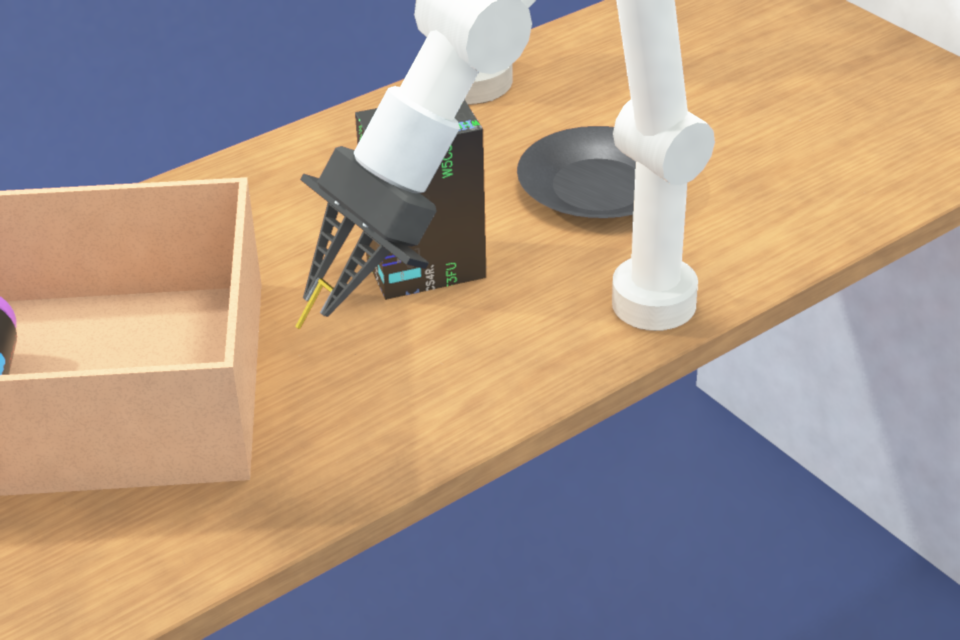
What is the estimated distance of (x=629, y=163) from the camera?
1.654m

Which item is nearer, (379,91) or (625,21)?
(625,21)

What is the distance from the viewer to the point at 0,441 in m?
1.270

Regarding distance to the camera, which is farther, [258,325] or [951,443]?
[951,443]

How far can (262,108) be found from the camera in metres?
3.172

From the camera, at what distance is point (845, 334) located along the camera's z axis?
85.40 inches

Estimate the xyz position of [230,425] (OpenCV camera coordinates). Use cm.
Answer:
(-19.6, 8.3, 127.6)

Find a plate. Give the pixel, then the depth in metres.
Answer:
[580,173], 1.643 metres

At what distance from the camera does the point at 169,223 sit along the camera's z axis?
1.458m

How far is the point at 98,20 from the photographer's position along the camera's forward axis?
3466 millimetres

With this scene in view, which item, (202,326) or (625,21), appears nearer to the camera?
(625,21)

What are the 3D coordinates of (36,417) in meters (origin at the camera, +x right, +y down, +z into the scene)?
(-0.343, 0.075, 1.257)

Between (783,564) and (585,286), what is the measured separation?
861 millimetres

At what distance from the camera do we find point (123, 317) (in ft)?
4.847

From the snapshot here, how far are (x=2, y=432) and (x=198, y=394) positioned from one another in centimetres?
15.7

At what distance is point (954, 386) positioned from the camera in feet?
6.683

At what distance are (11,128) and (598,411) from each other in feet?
6.760

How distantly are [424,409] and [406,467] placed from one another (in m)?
0.071
